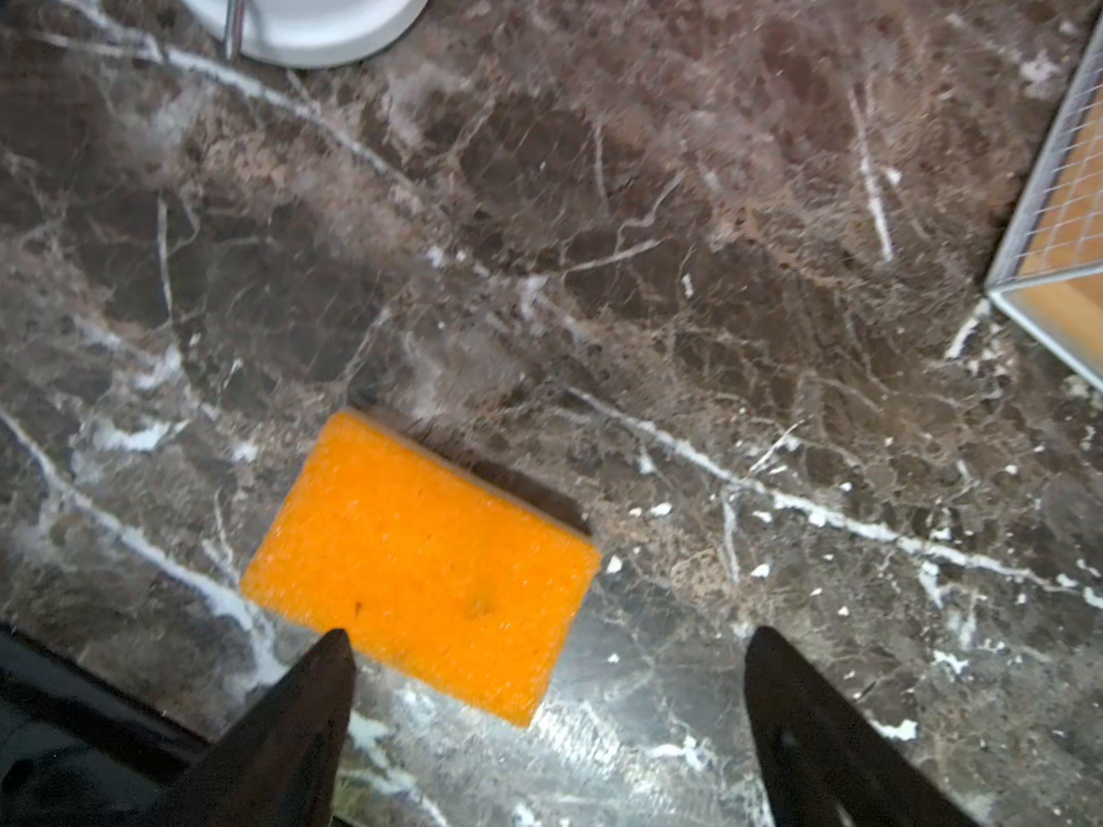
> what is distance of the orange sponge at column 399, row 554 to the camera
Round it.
18 centimeters
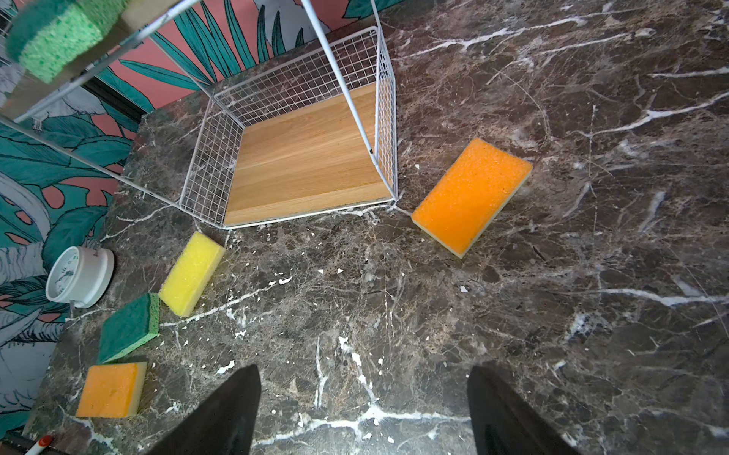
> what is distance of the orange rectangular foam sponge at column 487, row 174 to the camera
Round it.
28 centimeters
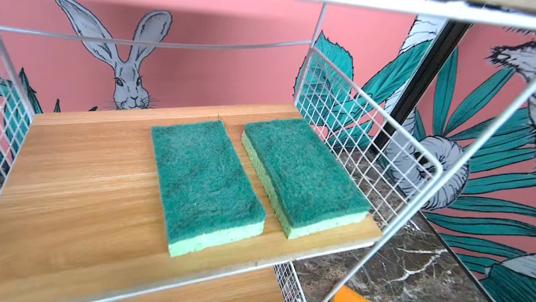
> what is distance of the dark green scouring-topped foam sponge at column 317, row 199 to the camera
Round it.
20 centimeters
